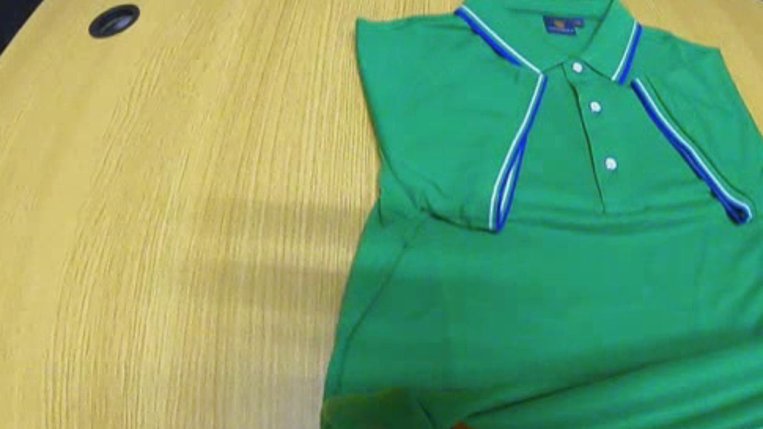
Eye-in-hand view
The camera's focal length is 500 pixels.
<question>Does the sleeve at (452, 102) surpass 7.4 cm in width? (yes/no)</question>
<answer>yes</answer>
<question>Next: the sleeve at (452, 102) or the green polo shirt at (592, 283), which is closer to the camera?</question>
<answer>It looks like the green polo shirt is nearer.</answer>
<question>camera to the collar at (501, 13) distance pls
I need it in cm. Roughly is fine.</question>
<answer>I'd estimate 41 cm.</answer>
